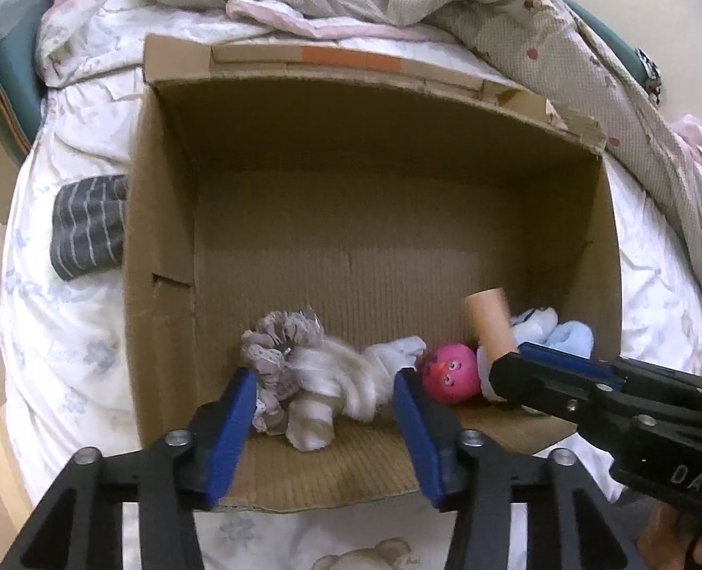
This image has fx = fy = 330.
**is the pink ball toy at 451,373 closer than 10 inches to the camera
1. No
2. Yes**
2

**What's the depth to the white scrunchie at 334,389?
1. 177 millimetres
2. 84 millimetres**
1

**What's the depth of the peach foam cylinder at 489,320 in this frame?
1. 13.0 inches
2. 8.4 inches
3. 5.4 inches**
3

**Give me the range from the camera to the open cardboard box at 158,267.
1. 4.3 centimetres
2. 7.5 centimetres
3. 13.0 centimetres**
3

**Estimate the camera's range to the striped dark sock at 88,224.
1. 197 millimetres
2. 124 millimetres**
1

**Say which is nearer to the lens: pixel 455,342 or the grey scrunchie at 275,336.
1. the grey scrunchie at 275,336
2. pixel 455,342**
1

